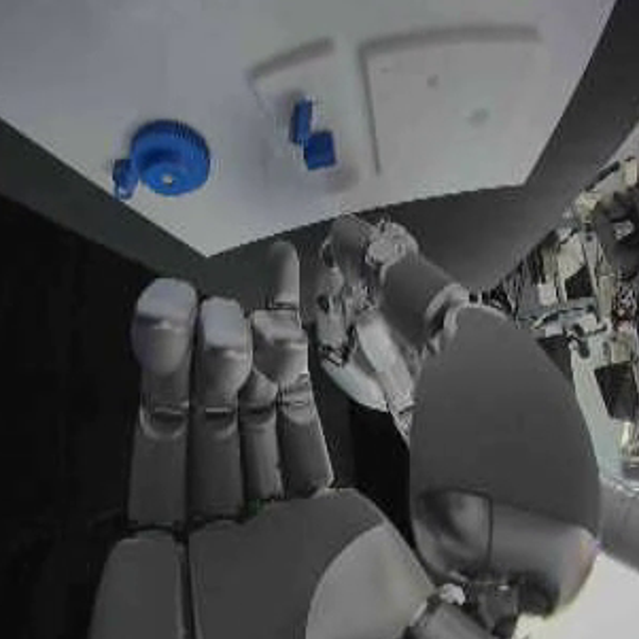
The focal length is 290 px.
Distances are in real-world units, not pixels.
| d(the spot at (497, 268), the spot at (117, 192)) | 60.5 cm. |
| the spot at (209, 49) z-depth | 12.9 cm. |
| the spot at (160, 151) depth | 17.5 cm. |
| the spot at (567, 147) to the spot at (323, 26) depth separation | 6.8 cm. |
